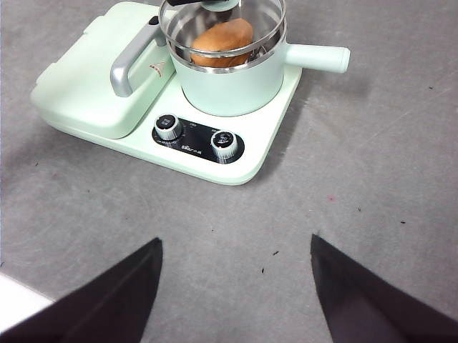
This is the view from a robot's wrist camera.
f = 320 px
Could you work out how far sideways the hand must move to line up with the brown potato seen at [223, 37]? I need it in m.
left 0.014

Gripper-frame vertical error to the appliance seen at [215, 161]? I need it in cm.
down 6.7

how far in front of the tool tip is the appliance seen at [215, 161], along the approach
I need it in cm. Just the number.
28.7

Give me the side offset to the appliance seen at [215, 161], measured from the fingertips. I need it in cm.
left 2.5

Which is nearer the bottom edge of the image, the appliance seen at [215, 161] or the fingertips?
the fingertips

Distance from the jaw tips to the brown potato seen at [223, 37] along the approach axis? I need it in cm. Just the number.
34.4

